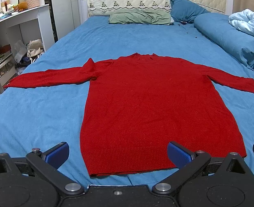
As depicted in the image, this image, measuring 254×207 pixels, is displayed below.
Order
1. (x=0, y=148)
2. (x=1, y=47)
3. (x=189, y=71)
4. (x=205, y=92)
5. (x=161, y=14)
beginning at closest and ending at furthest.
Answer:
(x=0, y=148)
(x=205, y=92)
(x=189, y=71)
(x=1, y=47)
(x=161, y=14)

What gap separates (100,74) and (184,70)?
1.113 ft

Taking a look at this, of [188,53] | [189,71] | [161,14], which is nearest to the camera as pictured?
[189,71]

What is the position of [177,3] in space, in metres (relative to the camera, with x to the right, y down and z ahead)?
(0.594, -1.134, 1.392)

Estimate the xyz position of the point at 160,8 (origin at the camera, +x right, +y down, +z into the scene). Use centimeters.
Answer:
(40.5, -111.5, 151.7)

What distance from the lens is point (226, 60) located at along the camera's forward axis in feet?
2.312

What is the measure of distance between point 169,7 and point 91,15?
3.104ft

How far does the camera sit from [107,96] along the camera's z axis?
1.536 ft

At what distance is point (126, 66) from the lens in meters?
0.617

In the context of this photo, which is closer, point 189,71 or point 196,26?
point 189,71

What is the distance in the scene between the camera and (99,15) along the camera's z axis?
1613 mm

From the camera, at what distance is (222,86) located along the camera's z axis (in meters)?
0.520

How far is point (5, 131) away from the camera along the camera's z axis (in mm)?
354

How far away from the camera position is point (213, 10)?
4.689 feet

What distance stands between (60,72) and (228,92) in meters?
0.678

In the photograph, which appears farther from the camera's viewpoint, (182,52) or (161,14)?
(161,14)

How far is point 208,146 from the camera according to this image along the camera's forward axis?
1.020 feet

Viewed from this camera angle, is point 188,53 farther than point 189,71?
Yes

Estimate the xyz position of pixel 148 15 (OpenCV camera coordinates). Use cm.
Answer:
(22.4, -86.1, 129.8)

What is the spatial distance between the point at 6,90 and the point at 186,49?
968 mm

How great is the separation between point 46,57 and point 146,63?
527 millimetres

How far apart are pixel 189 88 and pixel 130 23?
42.98 inches

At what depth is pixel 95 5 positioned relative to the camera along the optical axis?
5.107 ft
